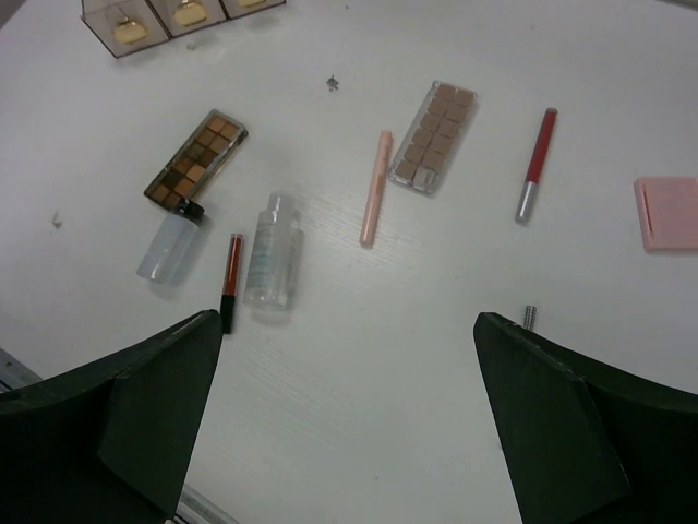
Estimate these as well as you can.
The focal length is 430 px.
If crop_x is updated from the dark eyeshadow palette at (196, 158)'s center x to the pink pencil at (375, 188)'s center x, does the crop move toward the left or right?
Right
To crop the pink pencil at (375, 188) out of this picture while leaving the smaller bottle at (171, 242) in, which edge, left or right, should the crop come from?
Right
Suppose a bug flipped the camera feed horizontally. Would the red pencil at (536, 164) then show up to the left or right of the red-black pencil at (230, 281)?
Left
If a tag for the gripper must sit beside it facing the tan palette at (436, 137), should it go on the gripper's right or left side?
Right
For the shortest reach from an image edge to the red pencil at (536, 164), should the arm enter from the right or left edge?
Right
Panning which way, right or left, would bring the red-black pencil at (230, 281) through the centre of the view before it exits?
Left
